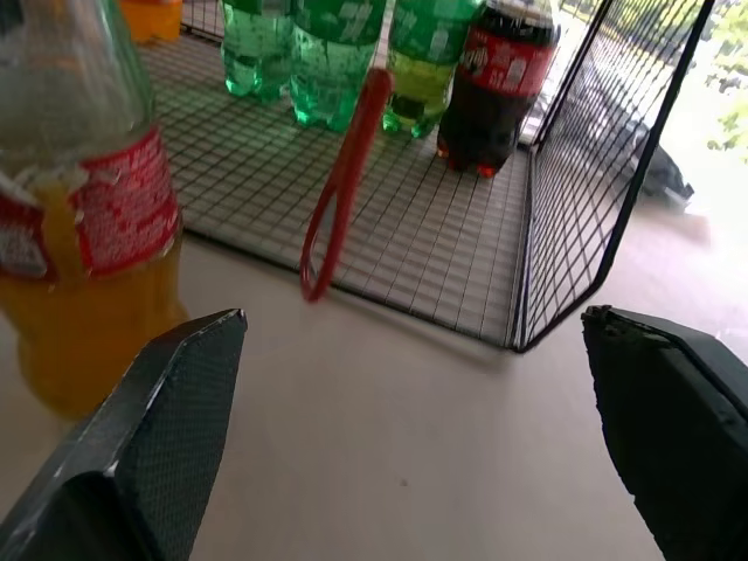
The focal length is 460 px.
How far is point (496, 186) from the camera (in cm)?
36.4
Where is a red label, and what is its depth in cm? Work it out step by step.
Position in the image: (507, 67)
Opposite edges: (462, 55), (545, 75)
Apparent size = √((545 − 462)² + (75 − 55)²) = 85 px
True size ≈ 5.7 cm
Depth = focal length × true size ÷ apparent size = 460 × 5.7 ÷ 85 = 30.8 cm
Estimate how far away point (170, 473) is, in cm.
6.4
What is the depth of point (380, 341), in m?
0.229
